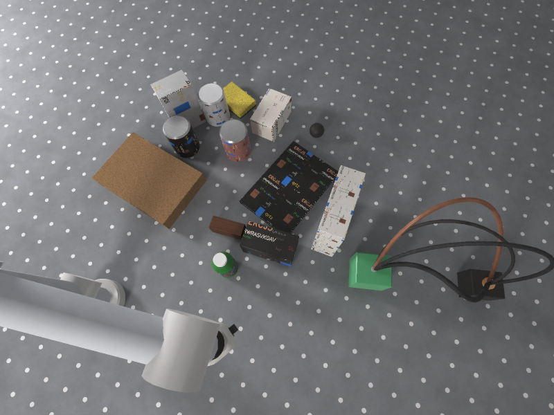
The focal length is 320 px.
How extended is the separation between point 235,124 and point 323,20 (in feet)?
1.898

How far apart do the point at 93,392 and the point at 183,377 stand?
508 millimetres

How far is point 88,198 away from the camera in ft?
2.956

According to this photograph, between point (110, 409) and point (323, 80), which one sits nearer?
point (110, 409)

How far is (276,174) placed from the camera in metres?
0.896

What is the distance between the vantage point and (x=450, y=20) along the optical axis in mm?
1098

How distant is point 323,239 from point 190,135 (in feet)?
1.491

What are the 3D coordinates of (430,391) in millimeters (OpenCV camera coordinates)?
(346, 417, 718)

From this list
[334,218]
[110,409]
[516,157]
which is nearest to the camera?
[334,218]

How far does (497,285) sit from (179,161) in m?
0.848

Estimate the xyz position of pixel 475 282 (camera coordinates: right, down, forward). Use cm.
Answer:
(45.8, 17.4, 73.4)

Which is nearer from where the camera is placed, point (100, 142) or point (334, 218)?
point (334, 218)

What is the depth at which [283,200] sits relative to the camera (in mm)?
868

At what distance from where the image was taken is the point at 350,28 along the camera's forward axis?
109.5 centimetres

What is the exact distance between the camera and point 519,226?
33.21 inches

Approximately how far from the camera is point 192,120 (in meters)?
0.938

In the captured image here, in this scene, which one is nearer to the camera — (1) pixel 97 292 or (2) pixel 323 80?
(1) pixel 97 292

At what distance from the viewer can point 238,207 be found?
2.888 ft

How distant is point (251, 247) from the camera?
763 mm

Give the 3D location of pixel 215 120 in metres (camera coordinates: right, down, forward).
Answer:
(-0.182, -0.258, 0.936)

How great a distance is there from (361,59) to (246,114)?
43.1 cm

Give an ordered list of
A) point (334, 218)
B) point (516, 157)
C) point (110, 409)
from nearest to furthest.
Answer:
point (334, 218)
point (110, 409)
point (516, 157)

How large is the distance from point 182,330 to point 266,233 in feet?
1.290
